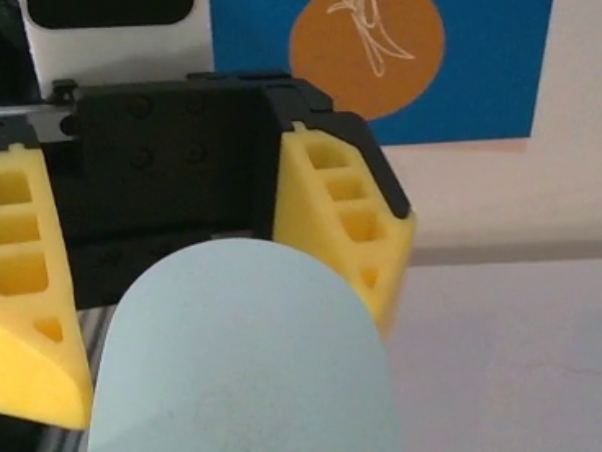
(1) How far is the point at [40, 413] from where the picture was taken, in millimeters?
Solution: roughly 115 mm
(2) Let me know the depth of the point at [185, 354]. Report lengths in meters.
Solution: roughly 0.081 m
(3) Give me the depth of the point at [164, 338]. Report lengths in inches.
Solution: roughly 3.2 in
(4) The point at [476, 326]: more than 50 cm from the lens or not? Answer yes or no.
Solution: yes
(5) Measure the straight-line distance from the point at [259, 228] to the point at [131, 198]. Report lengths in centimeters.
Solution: roughly 3.8 cm
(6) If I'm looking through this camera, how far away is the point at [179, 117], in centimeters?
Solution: roughly 17.8 cm
